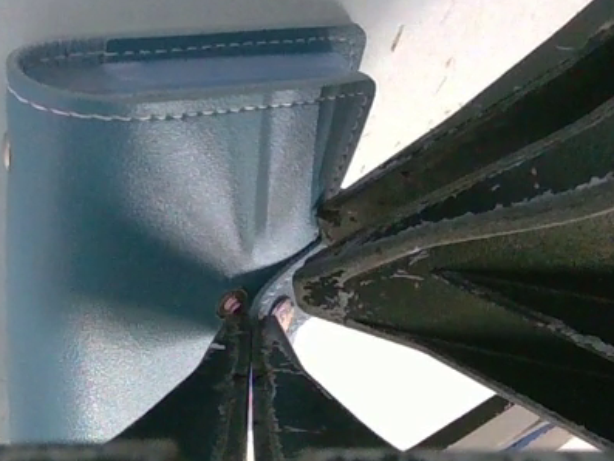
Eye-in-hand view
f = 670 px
I want the depth gap: how far behind pixel 51,416 is pixel 422,430, in cm? Leave out the unit. 18.1
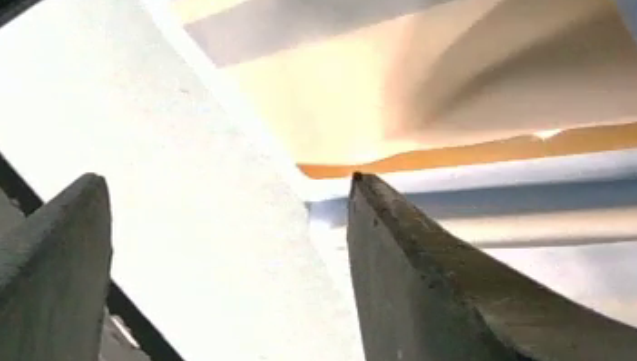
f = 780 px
I want the depth gap: how far behind pixel 634,35 is pixel 198,229, in cm? Leave out the unit. 12.3
